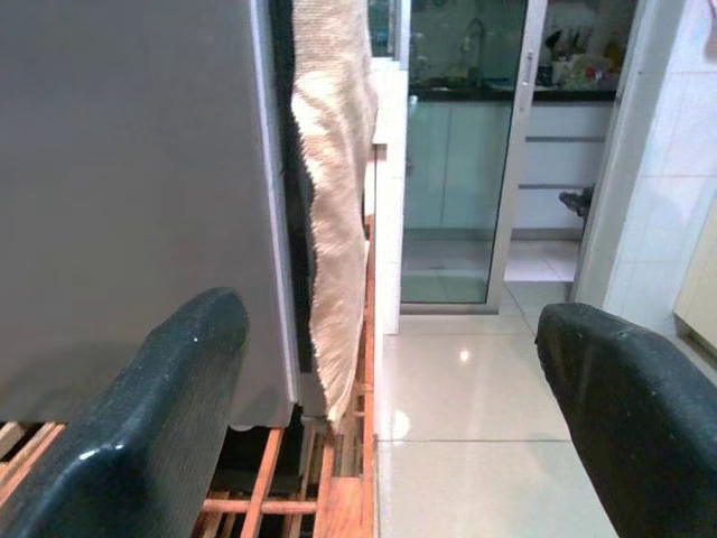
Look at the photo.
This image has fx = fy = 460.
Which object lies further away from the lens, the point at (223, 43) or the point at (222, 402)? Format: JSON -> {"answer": "point at (223, 43)"}
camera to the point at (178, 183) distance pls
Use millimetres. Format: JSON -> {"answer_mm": 262}
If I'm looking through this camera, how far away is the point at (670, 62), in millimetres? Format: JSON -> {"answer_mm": 1087}
